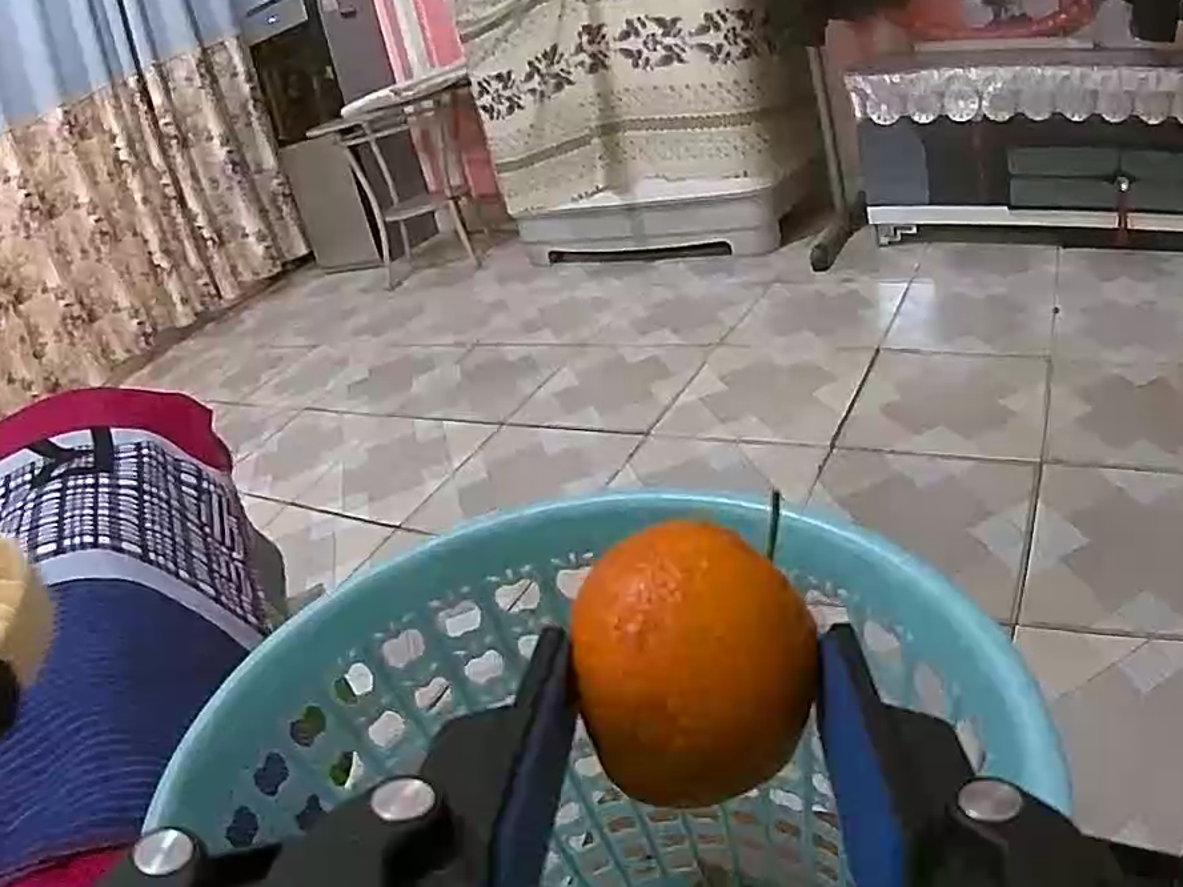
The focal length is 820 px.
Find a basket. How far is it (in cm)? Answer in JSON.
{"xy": [337, 709], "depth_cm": 25.7}
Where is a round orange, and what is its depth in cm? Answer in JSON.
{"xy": [692, 642], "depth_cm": 10.3}
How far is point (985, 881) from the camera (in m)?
0.065
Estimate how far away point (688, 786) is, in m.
0.103
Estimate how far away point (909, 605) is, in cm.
22.3
